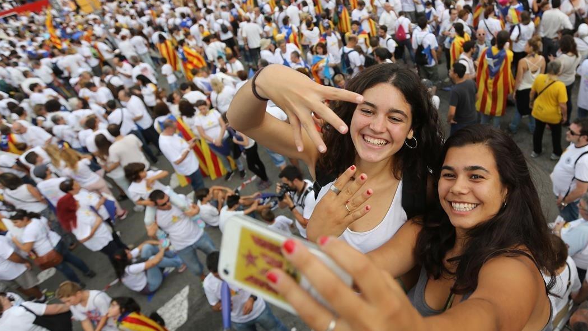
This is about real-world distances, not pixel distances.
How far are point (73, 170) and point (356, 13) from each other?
25.5 ft

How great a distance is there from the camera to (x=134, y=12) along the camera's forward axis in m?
17.2

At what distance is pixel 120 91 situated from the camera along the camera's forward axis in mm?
6937

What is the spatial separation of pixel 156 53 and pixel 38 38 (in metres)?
6.65

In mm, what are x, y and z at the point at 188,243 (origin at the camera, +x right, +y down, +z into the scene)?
(-1334, 989, 4430)

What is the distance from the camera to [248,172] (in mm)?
7090

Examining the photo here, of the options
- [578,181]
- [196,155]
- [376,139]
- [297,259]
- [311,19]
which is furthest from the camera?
[311,19]

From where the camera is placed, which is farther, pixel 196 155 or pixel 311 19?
pixel 311 19

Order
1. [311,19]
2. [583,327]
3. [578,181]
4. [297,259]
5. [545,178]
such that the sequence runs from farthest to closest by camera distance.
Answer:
[311,19] > [545,178] > [578,181] > [583,327] > [297,259]

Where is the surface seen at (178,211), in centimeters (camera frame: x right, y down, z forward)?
(-142, 57, 432)

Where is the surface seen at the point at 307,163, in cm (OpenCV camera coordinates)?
(8, -1, 203)

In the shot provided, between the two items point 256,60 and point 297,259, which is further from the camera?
point 256,60

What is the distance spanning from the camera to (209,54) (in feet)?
31.4

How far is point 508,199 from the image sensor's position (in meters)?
1.50

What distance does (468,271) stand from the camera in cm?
134

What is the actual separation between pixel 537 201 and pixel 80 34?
779 inches

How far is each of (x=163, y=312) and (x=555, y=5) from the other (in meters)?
8.70

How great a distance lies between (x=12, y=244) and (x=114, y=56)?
8038mm

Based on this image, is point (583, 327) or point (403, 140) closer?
point (403, 140)

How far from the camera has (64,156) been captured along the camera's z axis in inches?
215

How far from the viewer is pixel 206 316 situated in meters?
4.54

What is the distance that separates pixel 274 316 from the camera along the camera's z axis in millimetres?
3590

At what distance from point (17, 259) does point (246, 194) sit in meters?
3.45
